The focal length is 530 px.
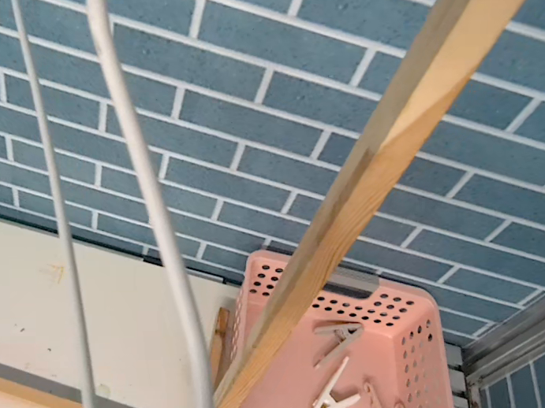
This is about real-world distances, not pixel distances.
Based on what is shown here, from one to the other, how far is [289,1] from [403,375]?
42.4cm

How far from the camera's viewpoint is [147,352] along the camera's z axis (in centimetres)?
55.8

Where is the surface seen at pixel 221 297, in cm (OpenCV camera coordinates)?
(-6.3, 10.0, 62.0)

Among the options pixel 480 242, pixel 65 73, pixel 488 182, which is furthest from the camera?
pixel 480 242

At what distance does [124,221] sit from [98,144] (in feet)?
0.371

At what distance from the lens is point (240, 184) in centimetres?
51.0

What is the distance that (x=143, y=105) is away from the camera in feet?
1.462

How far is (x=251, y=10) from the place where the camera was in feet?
1.218

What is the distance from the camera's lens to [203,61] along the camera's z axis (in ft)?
1.333

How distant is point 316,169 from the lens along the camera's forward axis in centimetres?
48.2

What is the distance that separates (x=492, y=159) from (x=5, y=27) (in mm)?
406

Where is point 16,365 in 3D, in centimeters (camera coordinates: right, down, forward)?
(-25.6, 15.0, 50.6)

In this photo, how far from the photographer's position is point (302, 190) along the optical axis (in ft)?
1.661

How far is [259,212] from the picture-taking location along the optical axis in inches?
21.24

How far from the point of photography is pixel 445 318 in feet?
2.158

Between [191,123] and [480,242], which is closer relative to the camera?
[191,123]

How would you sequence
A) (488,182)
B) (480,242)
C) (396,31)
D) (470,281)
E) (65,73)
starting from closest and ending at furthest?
(396,31)
(65,73)
(488,182)
(480,242)
(470,281)

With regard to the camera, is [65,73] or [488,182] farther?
[488,182]

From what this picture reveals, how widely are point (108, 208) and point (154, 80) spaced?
7.45 inches

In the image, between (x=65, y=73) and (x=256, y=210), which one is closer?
(x=65, y=73)

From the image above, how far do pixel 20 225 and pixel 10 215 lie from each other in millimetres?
22

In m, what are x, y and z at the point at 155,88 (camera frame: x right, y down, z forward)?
(-0.099, -0.090, 0.430)

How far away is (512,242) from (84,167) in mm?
413
